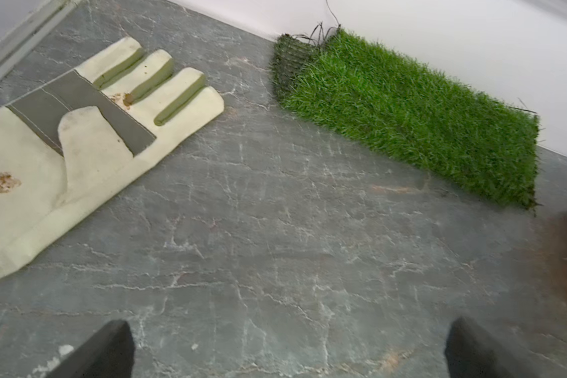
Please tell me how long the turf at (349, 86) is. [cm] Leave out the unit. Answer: 37.9
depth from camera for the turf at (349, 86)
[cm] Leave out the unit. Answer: 40.8
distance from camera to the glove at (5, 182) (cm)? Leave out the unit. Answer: 27.4
